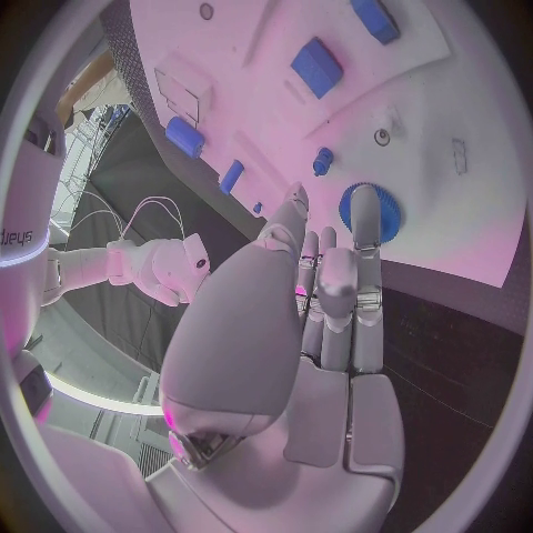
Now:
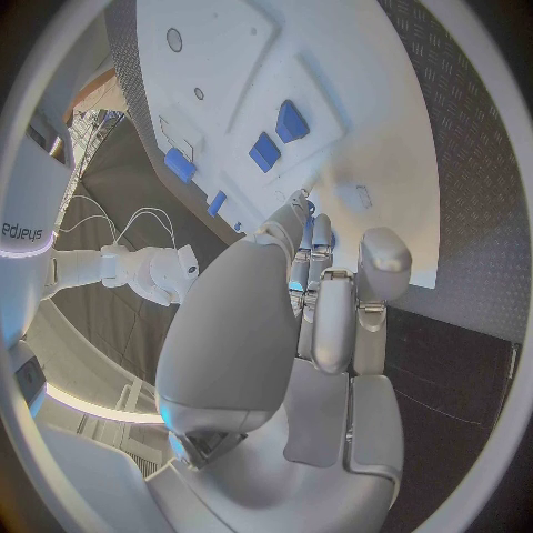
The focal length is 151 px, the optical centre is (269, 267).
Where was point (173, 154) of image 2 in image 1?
[176, 125]
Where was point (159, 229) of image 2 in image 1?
[167, 218]
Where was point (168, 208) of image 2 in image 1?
[179, 198]
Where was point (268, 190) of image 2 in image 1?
[307, 147]
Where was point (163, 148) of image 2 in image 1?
[165, 120]
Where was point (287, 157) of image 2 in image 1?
[354, 77]
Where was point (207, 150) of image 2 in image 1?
[217, 103]
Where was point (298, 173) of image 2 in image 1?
[364, 112]
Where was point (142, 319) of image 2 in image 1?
[157, 313]
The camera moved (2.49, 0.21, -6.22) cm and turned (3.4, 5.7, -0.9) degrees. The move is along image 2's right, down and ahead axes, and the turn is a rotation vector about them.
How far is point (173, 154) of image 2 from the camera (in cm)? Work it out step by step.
Same point in image 1: (176, 125)
Lens distortion: too large to triangulate
Depth by eye ≈ 22.0 cm
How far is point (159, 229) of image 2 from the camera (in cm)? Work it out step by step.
Same point in image 1: (167, 218)
Lens distortion: too large to triangulate
Depth by eye ≈ 97.9 cm
